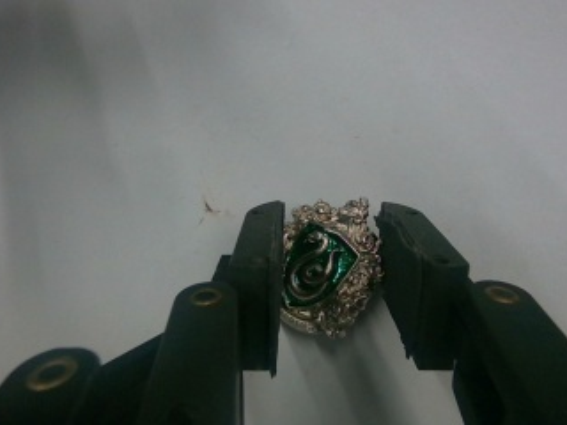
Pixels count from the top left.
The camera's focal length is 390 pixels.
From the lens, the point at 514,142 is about 124 millimeters away.
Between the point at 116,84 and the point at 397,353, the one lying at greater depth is the point at 116,84.
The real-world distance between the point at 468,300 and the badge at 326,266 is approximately 44 millimeters.
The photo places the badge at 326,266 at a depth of 103 millimeters.
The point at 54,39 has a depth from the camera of 172 millimeters.
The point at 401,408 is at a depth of 96 millimeters.
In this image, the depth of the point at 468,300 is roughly 63 millimeters.
